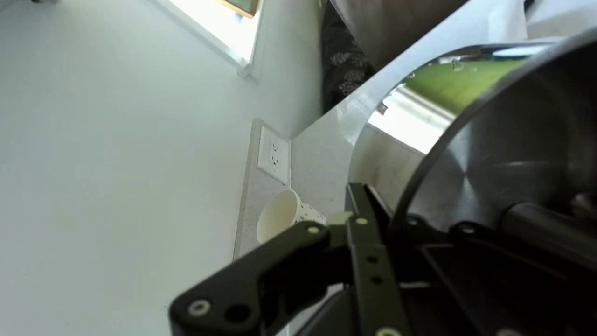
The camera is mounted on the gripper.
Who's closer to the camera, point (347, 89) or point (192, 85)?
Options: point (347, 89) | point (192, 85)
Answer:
point (192, 85)
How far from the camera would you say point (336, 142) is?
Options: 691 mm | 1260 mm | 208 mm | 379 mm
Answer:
691 mm
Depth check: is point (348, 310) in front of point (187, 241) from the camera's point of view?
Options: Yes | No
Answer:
Yes
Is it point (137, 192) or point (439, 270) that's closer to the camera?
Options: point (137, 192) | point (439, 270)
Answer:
point (439, 270)
